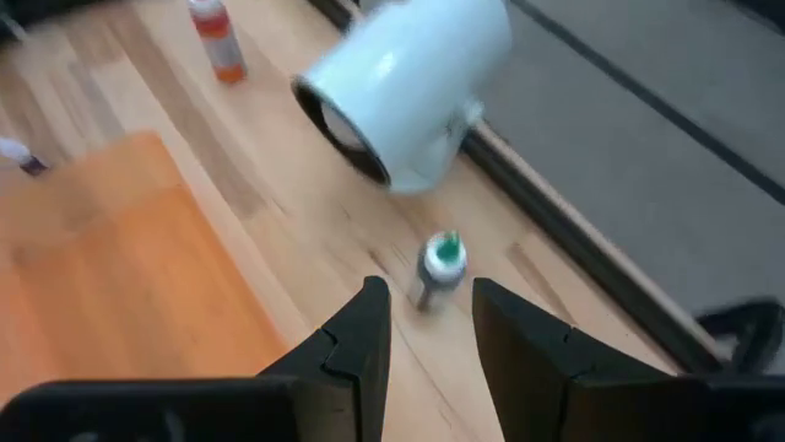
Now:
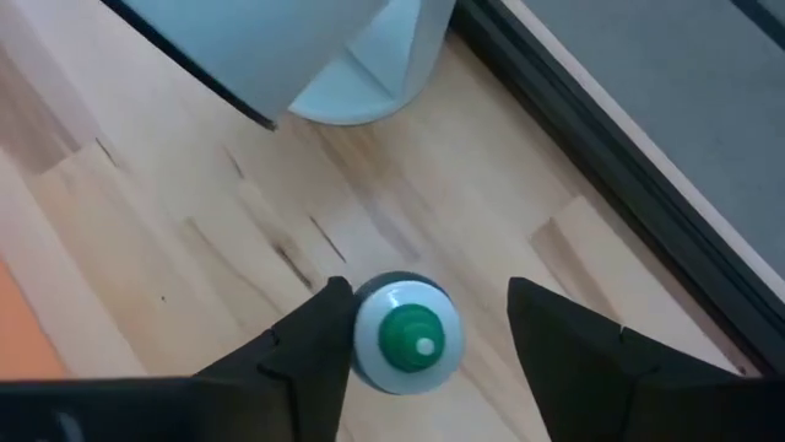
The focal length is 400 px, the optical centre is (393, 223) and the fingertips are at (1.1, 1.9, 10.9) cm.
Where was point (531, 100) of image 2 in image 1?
[502, 183]
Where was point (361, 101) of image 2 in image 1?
[415, 184]
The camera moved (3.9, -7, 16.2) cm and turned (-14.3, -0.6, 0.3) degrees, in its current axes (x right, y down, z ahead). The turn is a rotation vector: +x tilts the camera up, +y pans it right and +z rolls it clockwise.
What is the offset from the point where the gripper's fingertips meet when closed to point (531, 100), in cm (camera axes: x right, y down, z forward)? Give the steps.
In image 1: (502, 183)
Lens distortion: small, but there's too little parallax to triangulate reliably
Depth ~ 20.0 cm
Right of the camera = (x - centre x) * depth / focal length = (531 - 393) * 20.0 / 400 = 6.9 cm
Down from the camera = (y - centre y) * depth / focal length = (100 - 223) * 20.0 / 400 = -6.2 cm
Offset = (right, down, depth) - fingertips = (6.9, -6.2, 20.0) - (1.1, 1.9, 10.9) = (5.8, -8.1, 9.1) cm
If I closed now, would that point be between the fingertips? no
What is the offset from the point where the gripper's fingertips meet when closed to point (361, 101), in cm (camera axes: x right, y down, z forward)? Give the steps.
In image 1: (415, 184)
Lens distortion: small
Without the rotation = (415, 184) rotated by (14.3, 0.6, -0.3) degrees = (420, 78)
Parallax in x = 420 - 361 = 59 px
Pixels from centre = 420 - 393 = 27 px
Depth = (focal length * move right - pixels from centre * move ahead) / parallax = (400 * 3.9 - 27 * 16.2) / 59 = (1560 - 437.4) / 59 = 1122.6 / 59 = 19.0 cm
Right of the camera = (x - centre x) * depth / focal length = (361 - 393) * 19.0 / 400 = -1.5 cm
Down from the camera = (y - centre y) * depth / focal length = (101 - 223) * 19.0 / 400 = -5.8 cm
Offset = (right, down, depth) - fingertips = (-1.5, -5.8, 19.0) - (1.1, 1.9, 10.9) = (-2.6, -7.7, 8.1) cm
If I closed now, would that point be between the fingertips? no
